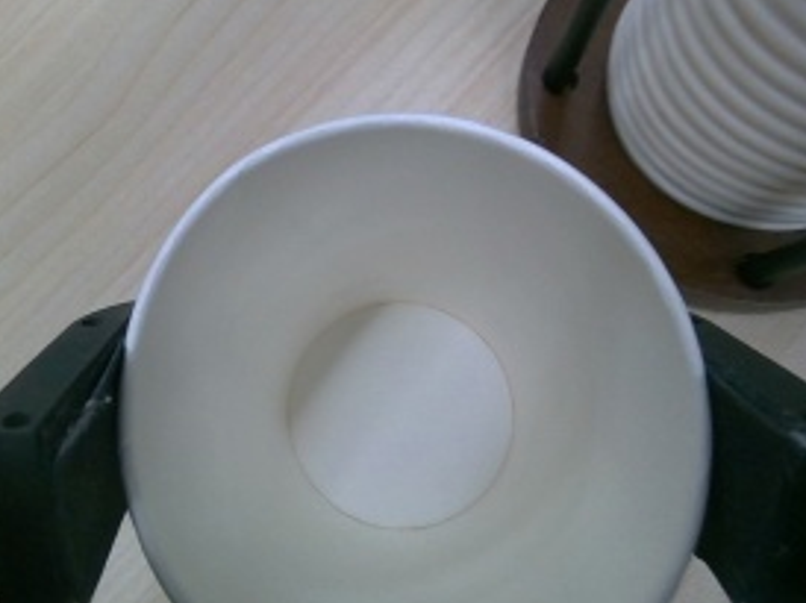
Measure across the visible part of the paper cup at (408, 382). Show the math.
Real size: about 6.4 cm
Endpoints: (125, 382), (701, 382)
Apparent size = 701 - 125 = 576 px
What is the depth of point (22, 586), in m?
0.064
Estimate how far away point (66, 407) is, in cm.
6.7
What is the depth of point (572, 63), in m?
0.149
